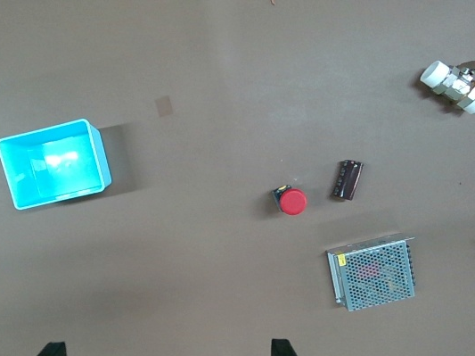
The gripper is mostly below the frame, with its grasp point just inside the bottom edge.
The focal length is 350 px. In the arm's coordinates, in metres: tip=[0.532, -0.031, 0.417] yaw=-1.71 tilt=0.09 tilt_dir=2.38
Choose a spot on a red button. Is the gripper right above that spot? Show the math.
Red button: at (293, 198)
Where the gripper would land: (200, 214)
Offset right in the picture ~ 0.139 m
Offset up in the picture ~ 0.032 m
Picture right, in the arm's axes = (cos(yaw), sin(yaw)) = (cos(-1.71), sin(-1.71)) = (-0.139, -0.990)
Picture up, in the arm's axes = (-sin(yaw), cos(yaw)) = (0.990, -0.139)
Move = offset right * picture right + offset up * picture up = 0.139 * (-0.139, -0.990) + 0.032 * (0.990, -0.139) = (0.012, -0.142) m
Goal = tip + move = (0.532, -0.031) + (0.012, -0.142) = (0.544, -0.173) m
Length of the move = sqrt(0.012**2 + (-0.142)**2) = 0.143 m
Lined up (within 0.02 m)? 0.143 >= 0.02, so no
